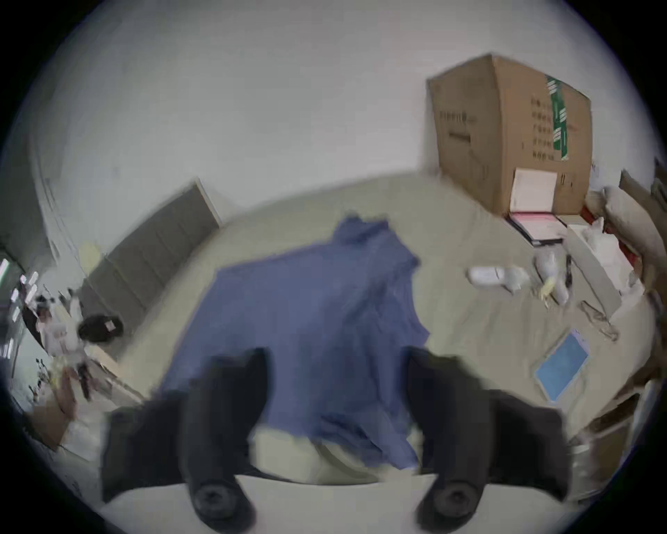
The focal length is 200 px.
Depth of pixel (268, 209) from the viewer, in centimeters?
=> Depth: 98 cm.
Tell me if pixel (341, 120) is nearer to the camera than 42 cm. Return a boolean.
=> False
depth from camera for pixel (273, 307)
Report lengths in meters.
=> 0.40 m from the camera.
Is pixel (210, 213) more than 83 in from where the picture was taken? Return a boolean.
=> False
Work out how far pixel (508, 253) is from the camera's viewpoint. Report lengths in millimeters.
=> Estimated at 358 mm.
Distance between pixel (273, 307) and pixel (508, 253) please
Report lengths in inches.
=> Somewhere around 22 in.
